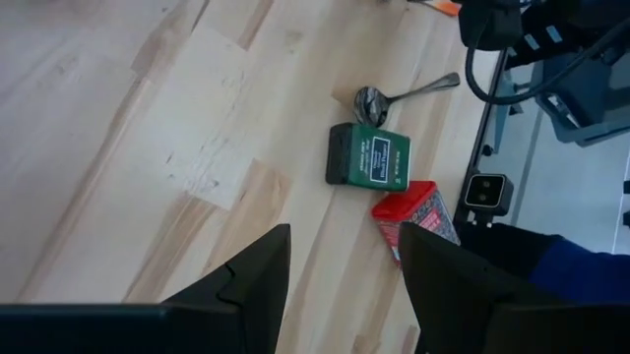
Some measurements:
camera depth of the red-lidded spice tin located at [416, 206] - 31.2 cm
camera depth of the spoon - 32.0 cm
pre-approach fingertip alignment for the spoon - right by 4.4 cm and up by 1.8 cm
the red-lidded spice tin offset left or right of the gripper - right by 8.6 cm
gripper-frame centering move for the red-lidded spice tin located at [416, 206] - right by 8.6 cm and down by 7.6 cm
